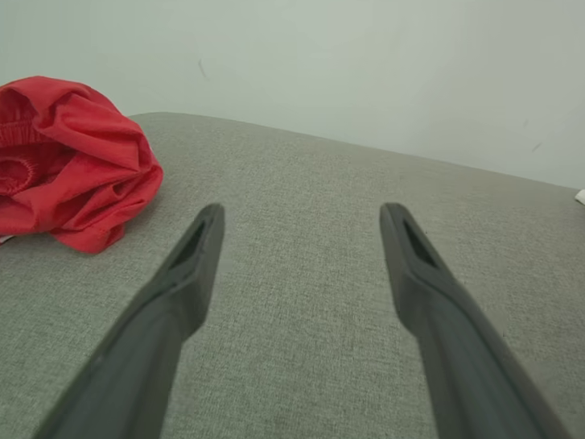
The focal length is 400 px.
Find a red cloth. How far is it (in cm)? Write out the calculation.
Location: (34, 177)
Opposite edges: (1, 86), (26, 233)
Span in pixels = √((26 - 1)² + (233 - 86)²) = 149 px
Actual span ≈ 9.2 cm
Distance = focal length × actual span / span in pixels = 400 × 9.2 / 149 = 24.7 cm
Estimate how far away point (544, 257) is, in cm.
31.0
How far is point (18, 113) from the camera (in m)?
0.246
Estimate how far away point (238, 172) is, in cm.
37.0
